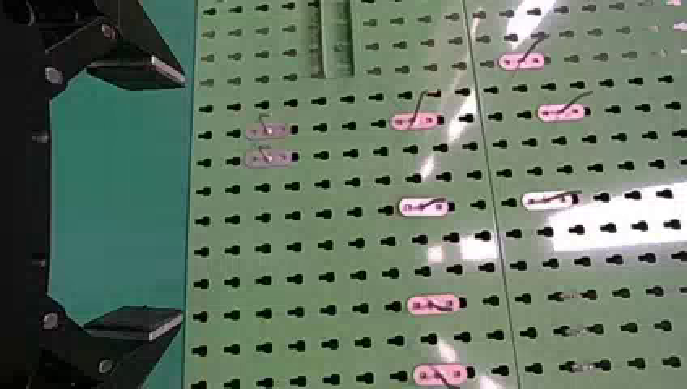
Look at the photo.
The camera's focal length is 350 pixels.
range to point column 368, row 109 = 63.1 cm
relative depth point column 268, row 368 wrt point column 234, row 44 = -12.3 cm
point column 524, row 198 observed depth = 58.9 cm
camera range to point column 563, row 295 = 56.0 cm
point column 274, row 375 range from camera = 54.6 cm
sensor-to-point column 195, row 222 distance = 59.8 cm
